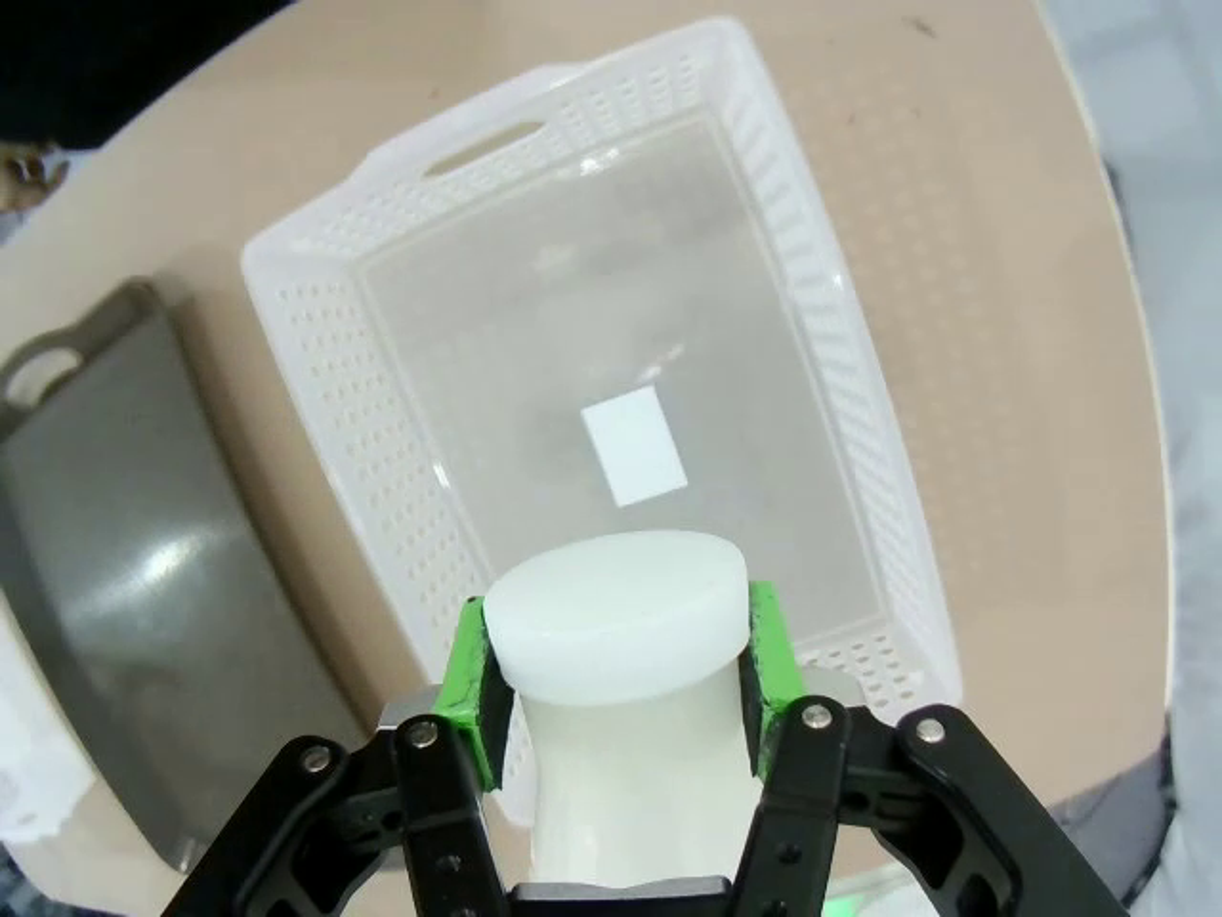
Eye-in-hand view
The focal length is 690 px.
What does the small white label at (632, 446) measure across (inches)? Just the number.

1.4

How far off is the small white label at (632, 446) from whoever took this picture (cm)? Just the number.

32.2

